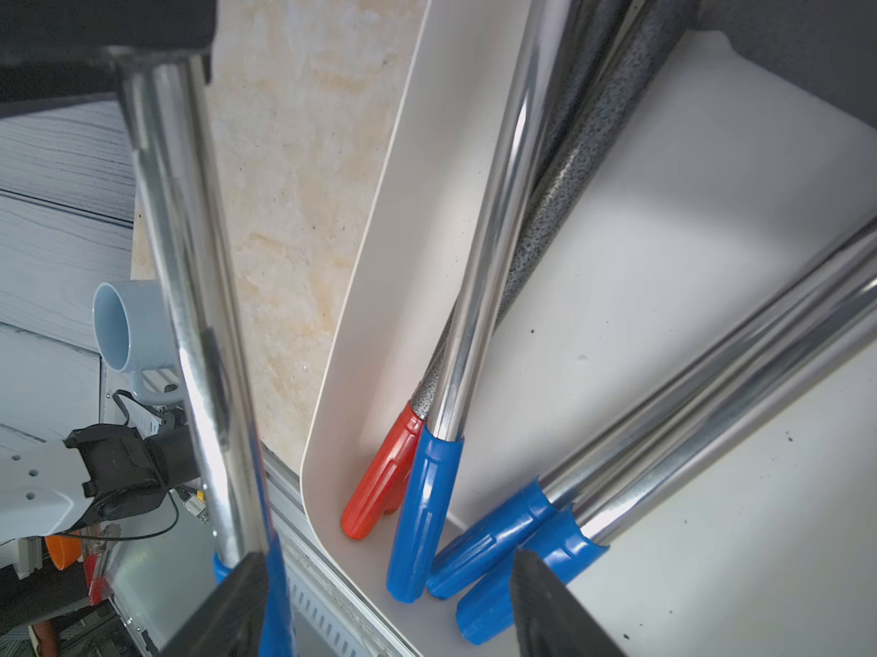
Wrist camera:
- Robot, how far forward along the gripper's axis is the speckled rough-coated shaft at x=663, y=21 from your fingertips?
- 13.3 centimeters forward.
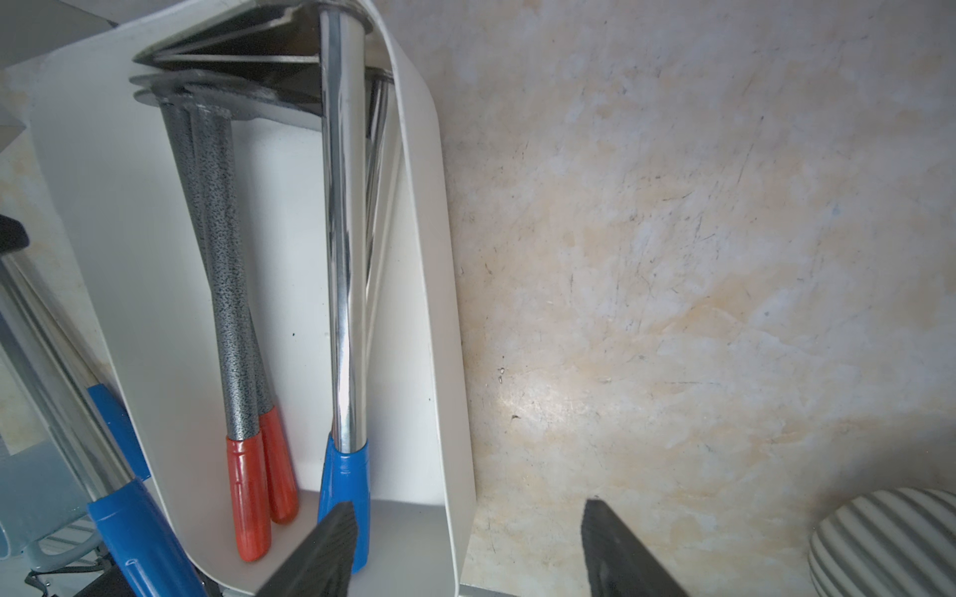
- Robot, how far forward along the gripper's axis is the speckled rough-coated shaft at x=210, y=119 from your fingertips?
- 17.9 centimeters forward.
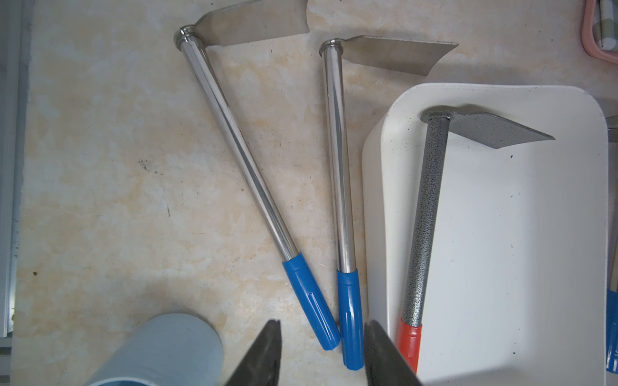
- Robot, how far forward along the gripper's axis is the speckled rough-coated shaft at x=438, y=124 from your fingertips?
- 16.7 centimeters forward.
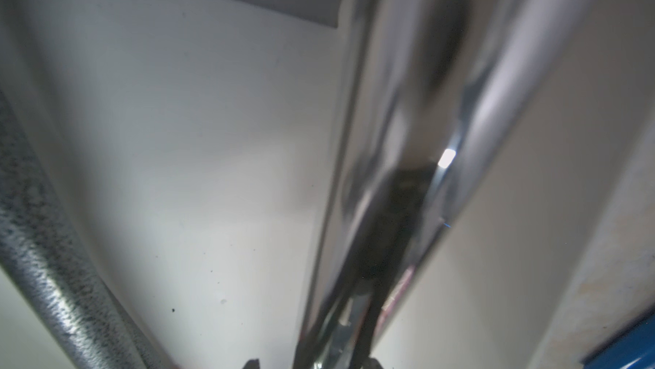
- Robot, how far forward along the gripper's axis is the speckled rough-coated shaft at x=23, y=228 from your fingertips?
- 1.0 centimeters forward.
